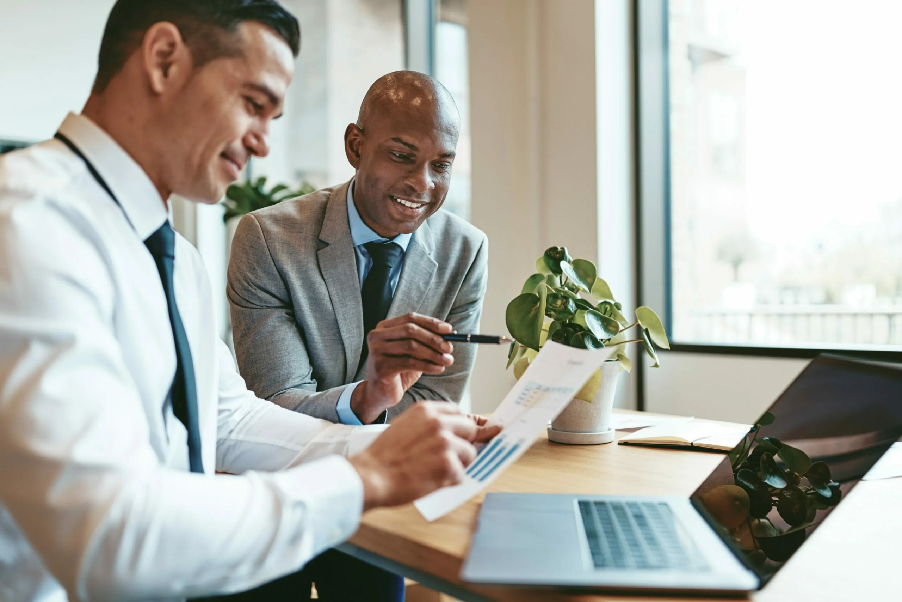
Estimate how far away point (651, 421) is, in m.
1.540
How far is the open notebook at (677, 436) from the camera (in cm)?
132.1
